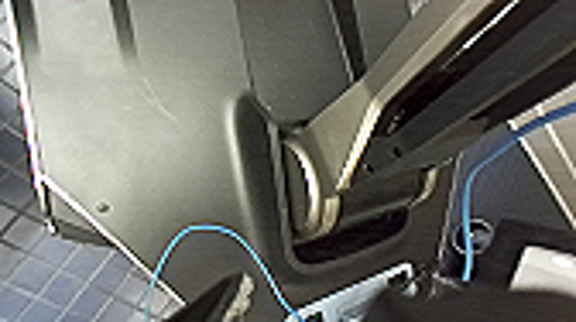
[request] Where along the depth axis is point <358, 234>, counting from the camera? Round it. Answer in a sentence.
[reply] The depth of point <358, 234> is 44 cm.
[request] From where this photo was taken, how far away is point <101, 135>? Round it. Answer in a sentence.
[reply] Point <101, 135> lies at roughly 30 cm from the camera.
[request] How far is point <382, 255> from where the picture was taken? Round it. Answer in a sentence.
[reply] Point <382, 255> lies at roughly 45 cm from the camera.
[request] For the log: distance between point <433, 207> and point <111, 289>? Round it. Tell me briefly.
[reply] Straight-line distance, point <433, 207> to point <111, 289>: 60 cm.
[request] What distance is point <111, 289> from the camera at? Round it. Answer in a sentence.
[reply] Seen from the camera, point <111, 289> lies at a depth of 58 cm.
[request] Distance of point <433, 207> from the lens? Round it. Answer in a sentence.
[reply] Relative to the camera, point <433, 207> sits at a depth of 50 cm.
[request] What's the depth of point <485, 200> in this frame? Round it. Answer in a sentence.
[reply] The estimated depth of point <485, 200> from the camera is 119 cm.
